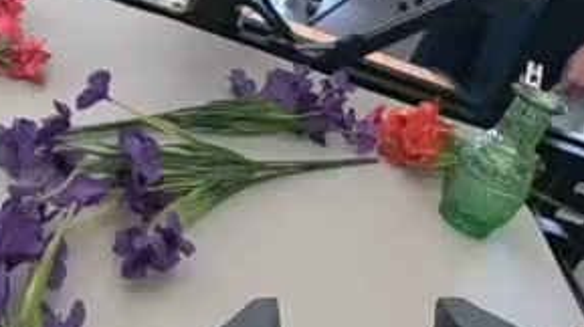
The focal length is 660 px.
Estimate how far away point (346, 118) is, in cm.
66.5
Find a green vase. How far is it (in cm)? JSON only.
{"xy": [492, 176], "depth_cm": 57.2}
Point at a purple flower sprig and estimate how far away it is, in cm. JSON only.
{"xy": [300, 107], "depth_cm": 63.5}
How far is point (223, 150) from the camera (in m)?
0.521
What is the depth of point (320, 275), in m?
0.469
